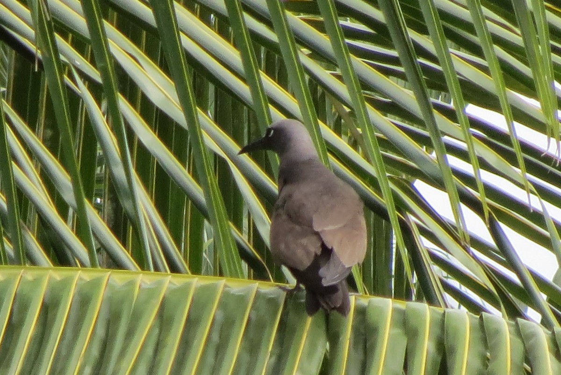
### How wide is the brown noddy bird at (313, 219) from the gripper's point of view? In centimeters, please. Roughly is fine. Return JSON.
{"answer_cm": 13}

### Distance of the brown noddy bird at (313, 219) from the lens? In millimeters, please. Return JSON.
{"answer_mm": 1869}

